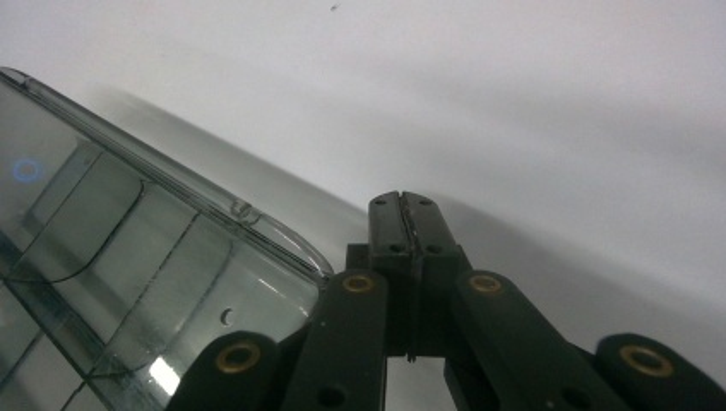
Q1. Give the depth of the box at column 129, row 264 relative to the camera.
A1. 153 mm

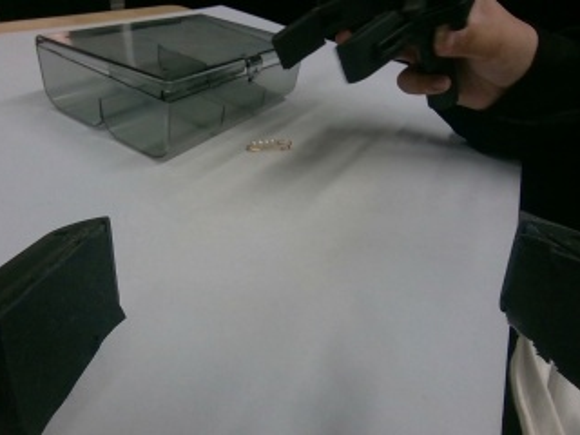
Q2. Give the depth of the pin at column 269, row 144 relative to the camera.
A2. 311 mm

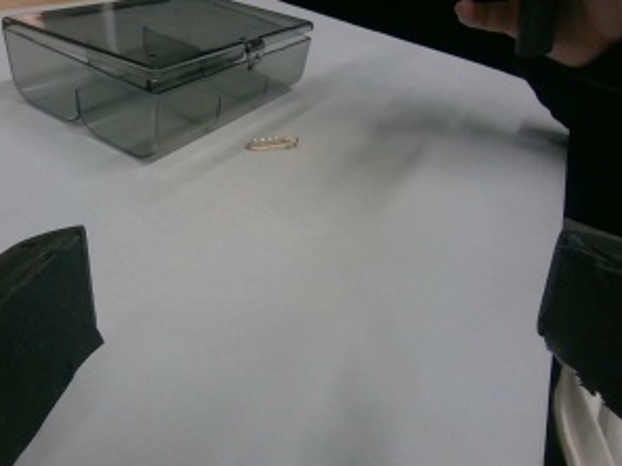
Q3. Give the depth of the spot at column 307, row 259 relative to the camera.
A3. 224 mm

